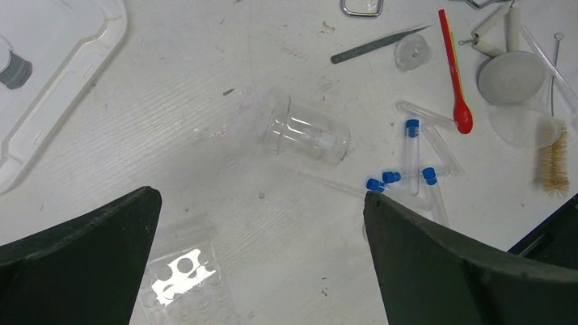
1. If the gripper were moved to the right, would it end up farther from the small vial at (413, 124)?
nope
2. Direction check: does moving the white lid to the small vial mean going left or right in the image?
right
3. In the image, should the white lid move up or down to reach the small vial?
down
